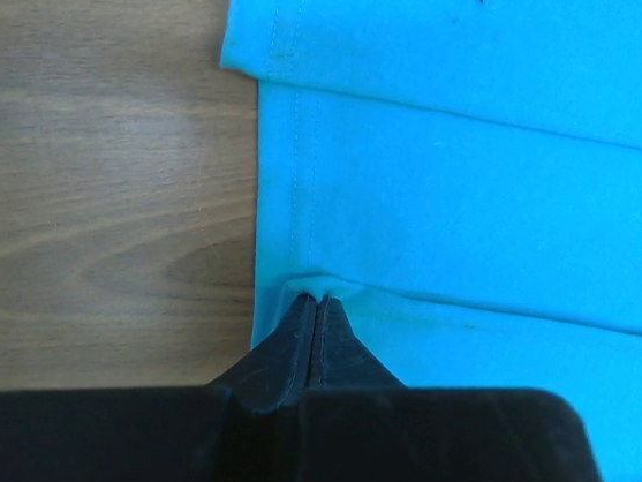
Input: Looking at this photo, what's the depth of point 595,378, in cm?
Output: About 18.3 centimeters
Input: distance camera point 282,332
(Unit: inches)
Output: About 4.2 inches
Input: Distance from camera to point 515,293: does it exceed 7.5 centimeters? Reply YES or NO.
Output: YES
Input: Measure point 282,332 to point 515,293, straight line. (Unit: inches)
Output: About 4.0 inches
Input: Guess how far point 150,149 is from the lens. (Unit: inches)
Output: About 5.3 inches
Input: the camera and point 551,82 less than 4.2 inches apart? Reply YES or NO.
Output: NO
